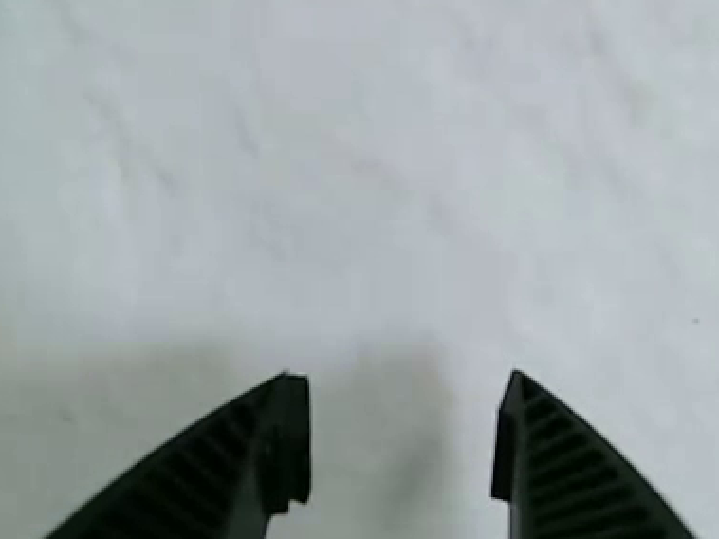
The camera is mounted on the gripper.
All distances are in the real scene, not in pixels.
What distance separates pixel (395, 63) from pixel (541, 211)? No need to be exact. 4 cm
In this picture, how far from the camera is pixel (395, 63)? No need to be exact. 15 cm
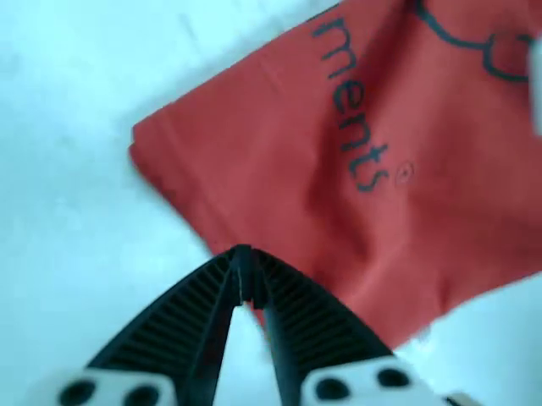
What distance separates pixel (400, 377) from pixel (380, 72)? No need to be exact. 12 cm
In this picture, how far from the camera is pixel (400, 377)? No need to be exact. 8 cm
